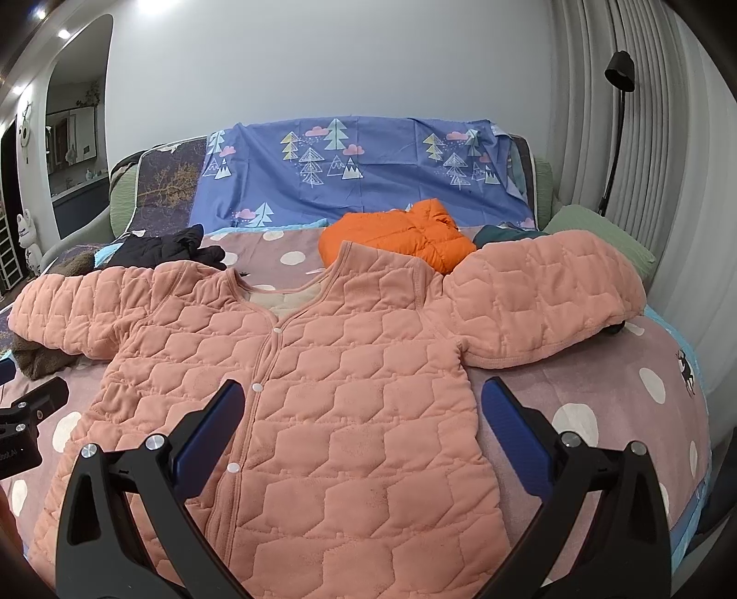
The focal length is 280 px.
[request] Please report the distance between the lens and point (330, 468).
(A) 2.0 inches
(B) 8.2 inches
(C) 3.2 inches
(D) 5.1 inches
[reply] (B) 8.2 inches
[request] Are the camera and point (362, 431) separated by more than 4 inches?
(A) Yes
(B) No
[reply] (A) Yes
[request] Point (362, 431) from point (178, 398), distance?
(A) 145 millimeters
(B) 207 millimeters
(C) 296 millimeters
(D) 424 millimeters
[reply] (B) 207 millimeters
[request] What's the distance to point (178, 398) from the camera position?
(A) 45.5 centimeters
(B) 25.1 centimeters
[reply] (B) 25.1 centimeters
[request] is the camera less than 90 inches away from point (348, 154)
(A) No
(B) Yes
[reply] (B) Yes
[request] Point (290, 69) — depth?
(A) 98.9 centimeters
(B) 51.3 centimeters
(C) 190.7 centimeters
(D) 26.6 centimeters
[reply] (A) 98.9 centimeters
